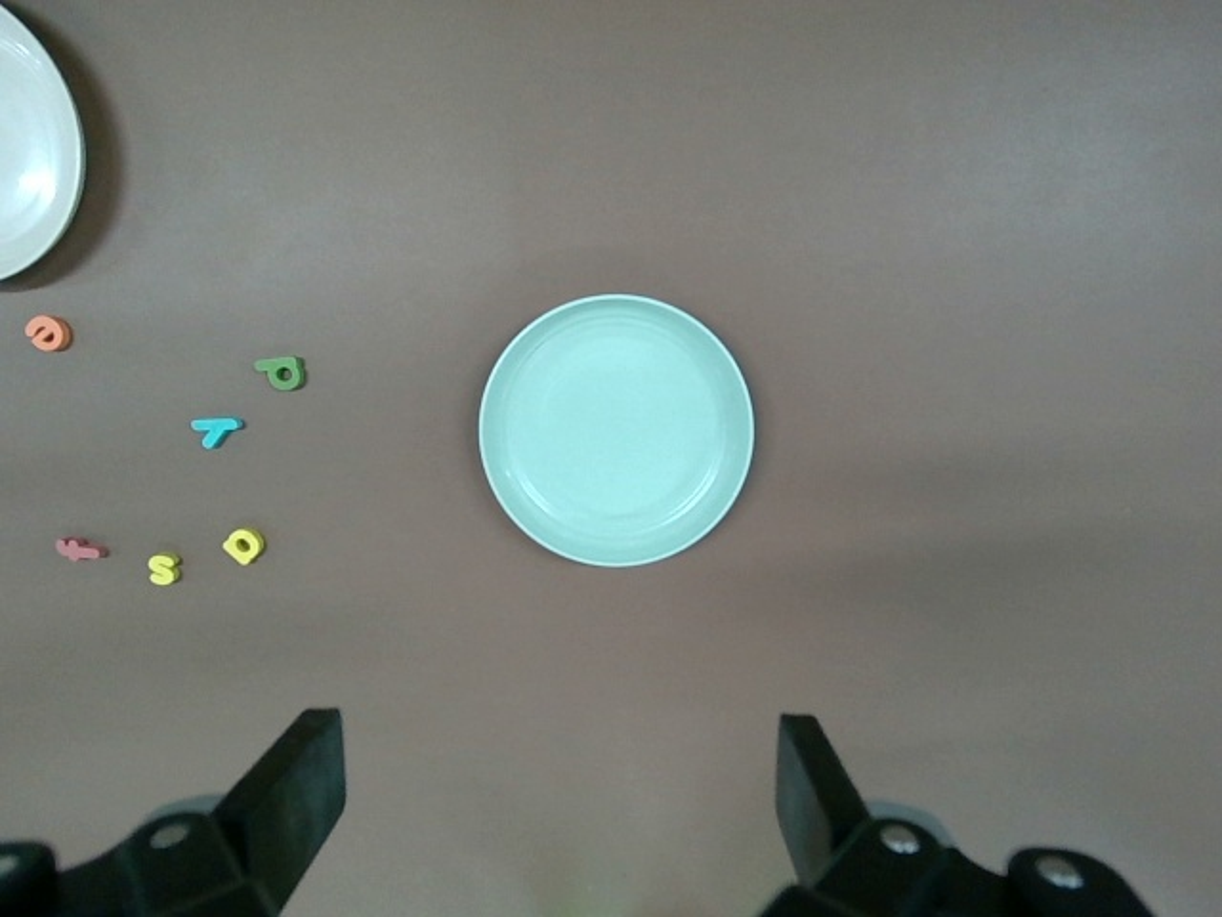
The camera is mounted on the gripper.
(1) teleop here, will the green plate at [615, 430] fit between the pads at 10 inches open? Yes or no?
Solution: Yes.
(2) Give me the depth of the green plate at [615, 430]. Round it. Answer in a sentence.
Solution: I'd say 22 inches.
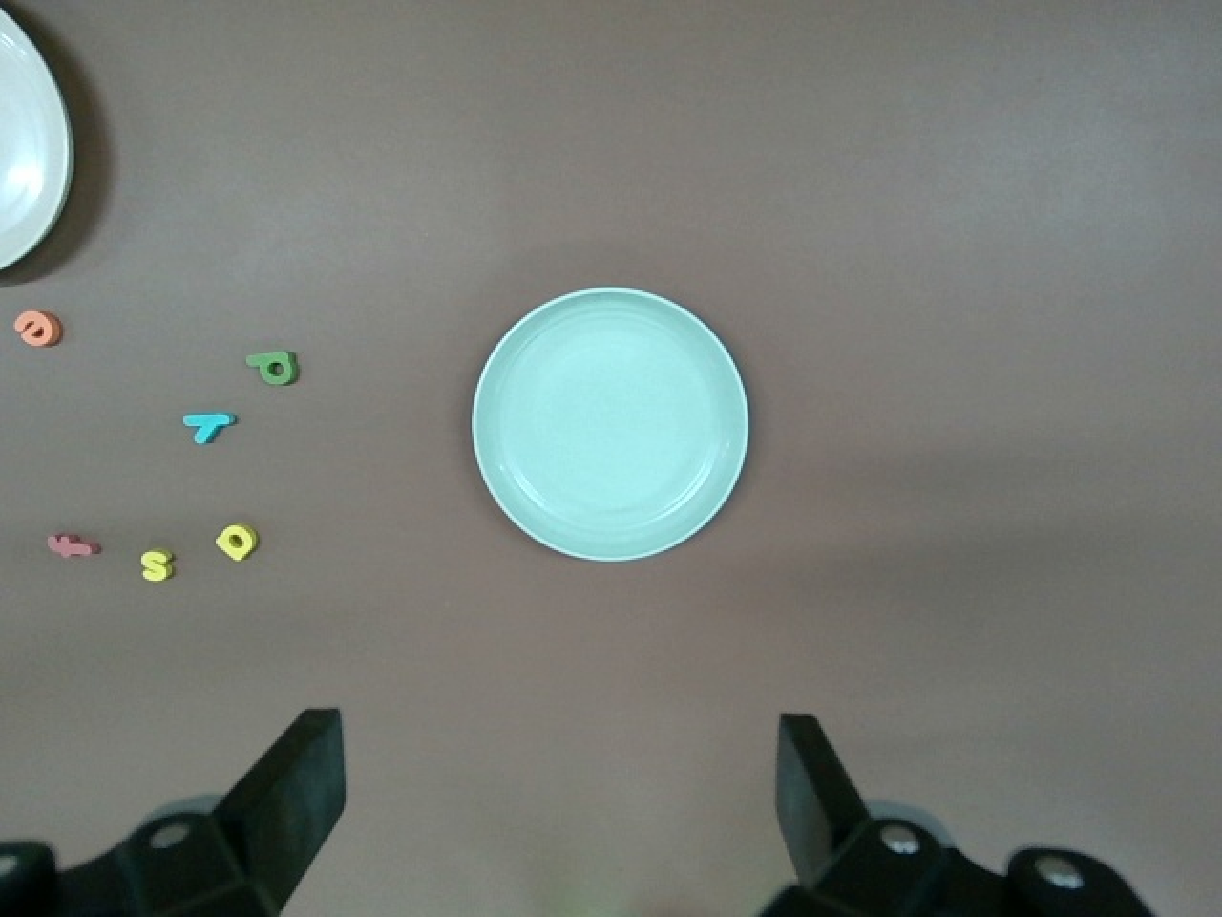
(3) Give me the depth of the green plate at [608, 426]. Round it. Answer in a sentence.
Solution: I'd say 22 inches.
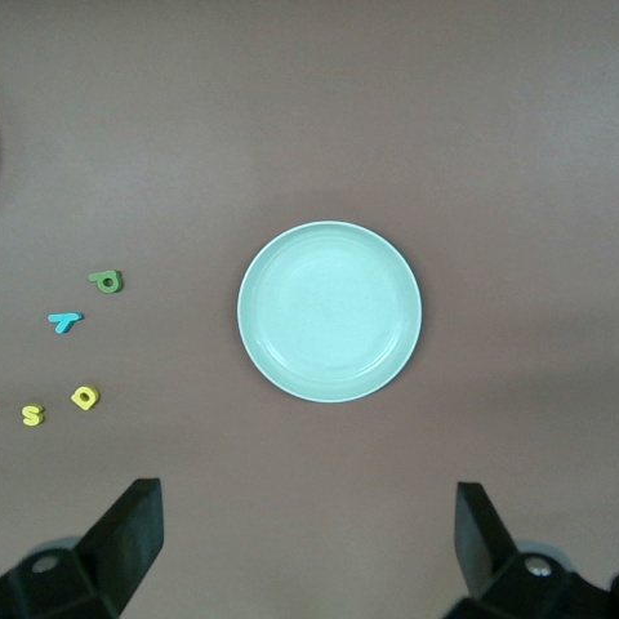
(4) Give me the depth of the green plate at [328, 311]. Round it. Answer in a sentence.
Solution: I'd say 22 inches.
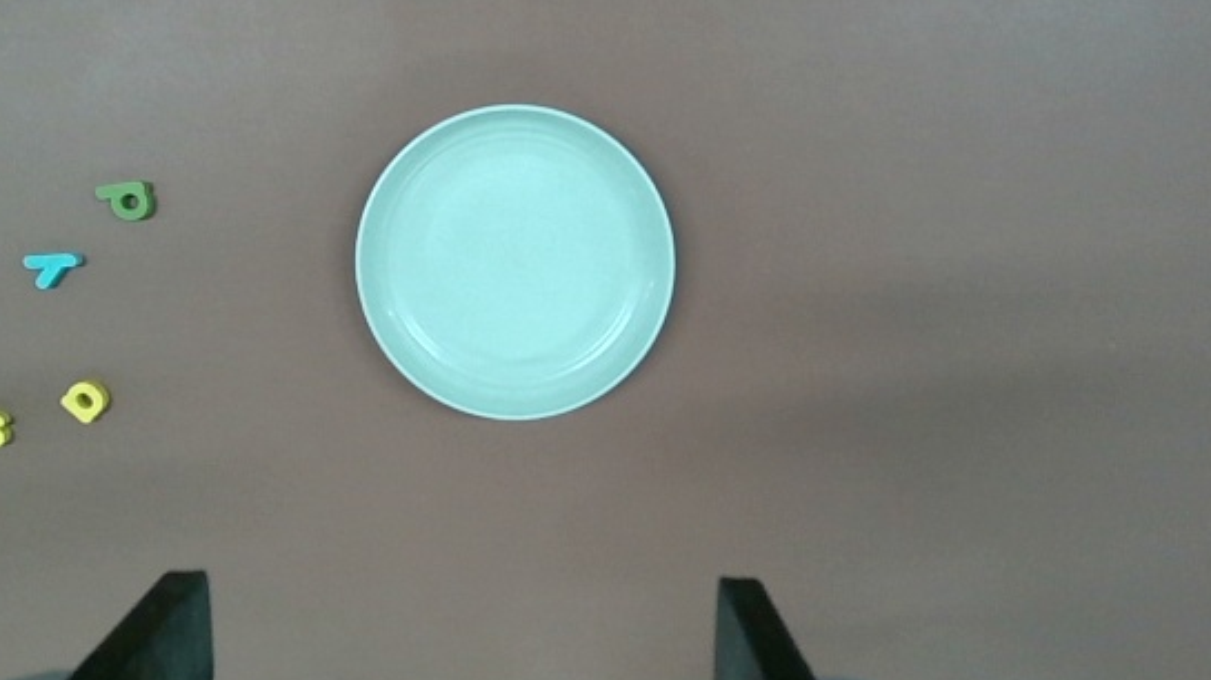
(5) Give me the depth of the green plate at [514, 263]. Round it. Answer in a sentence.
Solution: I'd say 22 inches.
